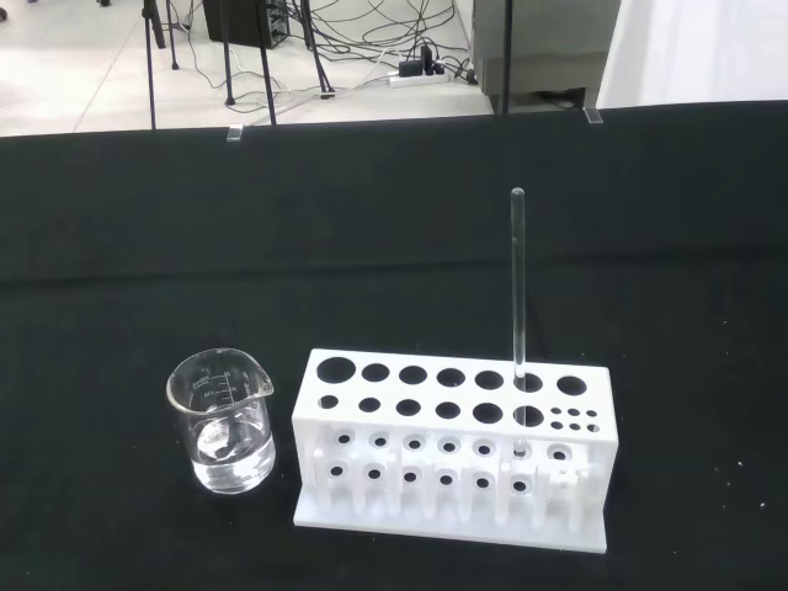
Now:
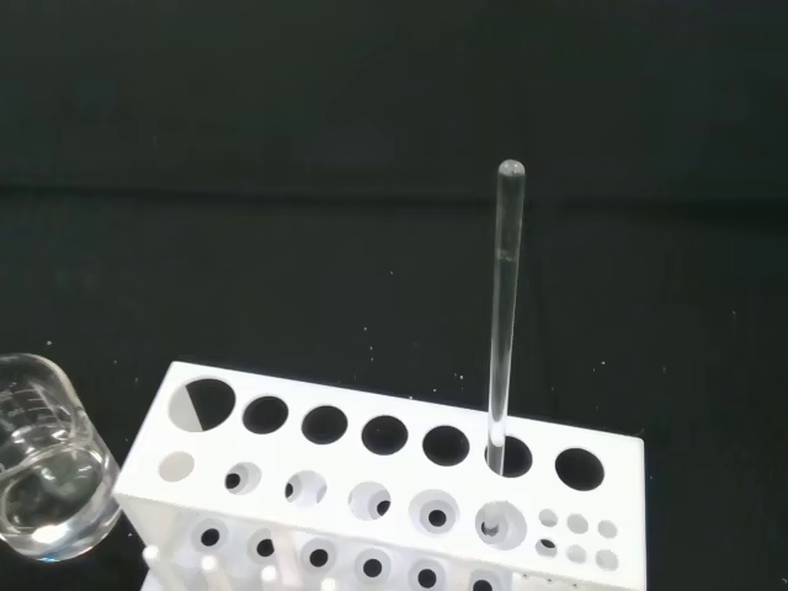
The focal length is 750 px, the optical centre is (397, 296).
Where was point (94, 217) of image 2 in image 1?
[216, 292]
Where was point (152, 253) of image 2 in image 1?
[261, 311]
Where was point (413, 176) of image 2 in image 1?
[436, 251]
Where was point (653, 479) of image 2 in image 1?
[624, 420]
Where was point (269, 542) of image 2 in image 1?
[375, 472]
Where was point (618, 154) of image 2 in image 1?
[579, 227]
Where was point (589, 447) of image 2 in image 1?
[576, 375]
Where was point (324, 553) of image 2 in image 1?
[412, 475]
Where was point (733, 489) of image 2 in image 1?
[677, 421]
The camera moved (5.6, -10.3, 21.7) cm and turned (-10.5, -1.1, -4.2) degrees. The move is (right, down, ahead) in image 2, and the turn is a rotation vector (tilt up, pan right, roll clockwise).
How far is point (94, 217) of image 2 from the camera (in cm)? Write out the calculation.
Same point in image 1: (216, 292)
Lens distortion: small
Without the rotation = (216, 292) rotated by (10.5, 1.1, 4.2) degrees = (234, 140)
Shift in x = 234 − 94 = 140 px
Pixels from centre = 234 − 397 = -163 px
Depth = (focal length × move right − pixels from centre × move ahead) / shift = (750 × 5.6 − (-163) × 21.7) / 140 = (4200 − (-3537.1)) / 140 = 7737.1 / 140 = 55.3 cm
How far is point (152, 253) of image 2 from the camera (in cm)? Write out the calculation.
Same point in image 1: (261, 311)
Lens distortion: small
Without the rotation = (261, 311) rotated by (10.5, 1.1, 4.2) degrees = (278, 163)
Shift in x = 278 − 152 = 126 px
Pixels from centre = 278 − 397 = -119 px
Depth = (focal length × move right − pixels from centre × move ahead) / shift = (750 × 5.6 − (-119) × 21.7) / 126 = (4200 − (-2582.3)) / 126 = 6782.3 / 126 = 53.8 cm
